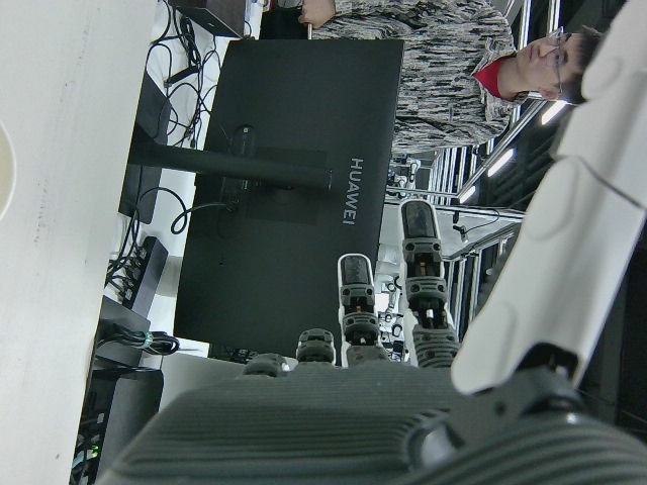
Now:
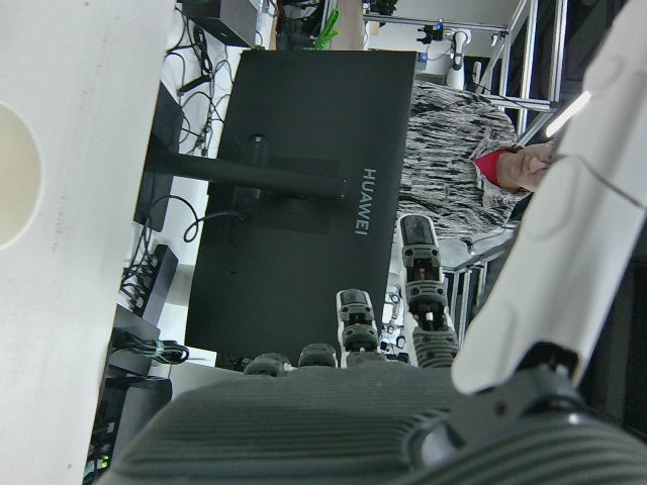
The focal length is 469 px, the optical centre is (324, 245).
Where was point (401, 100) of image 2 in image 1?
[388, 89]
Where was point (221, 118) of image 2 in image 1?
[208, 109]
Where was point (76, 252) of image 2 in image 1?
[59, 244]
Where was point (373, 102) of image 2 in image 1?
[360, 92]
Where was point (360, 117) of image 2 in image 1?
[347, 107]
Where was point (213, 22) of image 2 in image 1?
[200, 13]
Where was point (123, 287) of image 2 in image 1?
[111, 279]
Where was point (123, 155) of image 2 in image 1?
[107, 147]
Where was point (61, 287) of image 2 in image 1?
[44, 280]
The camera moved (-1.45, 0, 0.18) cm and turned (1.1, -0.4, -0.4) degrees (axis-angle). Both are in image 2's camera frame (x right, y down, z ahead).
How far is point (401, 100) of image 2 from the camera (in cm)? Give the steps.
Match in image 1: (388, 89)
Lens distortion: small
With the camera's turn undone = (388, 89) rotated by (-1.1, 0.4, 0.4) degrees = (392, 99)
Disparity in x = 392 − 401 = -9 px, too small to triangulate
Depth ≈ 75.2 cm
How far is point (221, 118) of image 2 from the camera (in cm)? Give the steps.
Match in image 1: (208, 109)
Lens distortion: small
With the camera's turn undone = (208, 109) rotated by (-1.1, 0.4, 0.4) degrees = (213, 118)
Disparity in x = 213 − 221 = -8 px, too small to triangulate
Depth ≈ 105.1 cm
